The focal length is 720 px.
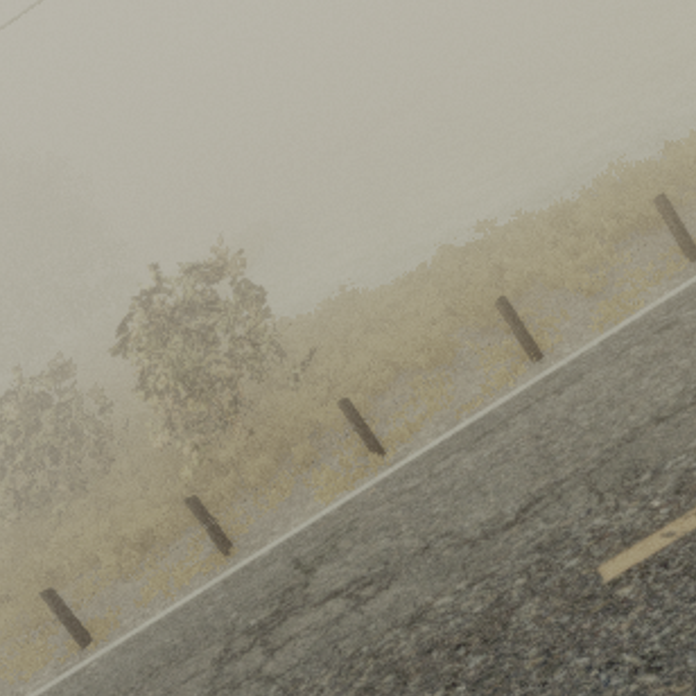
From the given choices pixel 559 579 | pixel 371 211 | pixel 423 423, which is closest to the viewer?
pixel 559 579

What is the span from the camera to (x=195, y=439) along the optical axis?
1369cm

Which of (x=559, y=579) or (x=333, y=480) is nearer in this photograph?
(x=559, y=579)

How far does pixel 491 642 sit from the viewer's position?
20.7ft

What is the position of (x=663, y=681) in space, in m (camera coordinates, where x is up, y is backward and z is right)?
(-2.07, -5.22, 2.02)

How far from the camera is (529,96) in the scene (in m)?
33.1

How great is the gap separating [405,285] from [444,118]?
32637 millimetres

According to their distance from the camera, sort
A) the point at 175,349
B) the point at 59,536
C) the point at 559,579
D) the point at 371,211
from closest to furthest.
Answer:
the point at 559,579, the point at 175,349, the point at 59,536, the point at 371,211

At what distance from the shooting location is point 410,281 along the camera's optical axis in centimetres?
1629

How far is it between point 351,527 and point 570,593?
3.41 meters

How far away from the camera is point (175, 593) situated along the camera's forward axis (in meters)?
11.0

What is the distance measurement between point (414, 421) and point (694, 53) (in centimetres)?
1734

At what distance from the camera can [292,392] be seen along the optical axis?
14.4 m

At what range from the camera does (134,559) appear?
494 inches

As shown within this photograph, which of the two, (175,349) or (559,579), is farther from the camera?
(175,349)

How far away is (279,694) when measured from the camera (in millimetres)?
7385

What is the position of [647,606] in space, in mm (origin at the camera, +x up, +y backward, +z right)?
(-1780, -5722, 2140)

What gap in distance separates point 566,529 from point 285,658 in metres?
3.05

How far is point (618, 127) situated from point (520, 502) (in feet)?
49.2

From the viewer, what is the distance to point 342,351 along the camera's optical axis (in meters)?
15.0

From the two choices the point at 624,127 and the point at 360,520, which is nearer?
the point at 360,520

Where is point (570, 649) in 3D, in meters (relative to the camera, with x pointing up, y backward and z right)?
(-2.11, -5.83, 1.61)
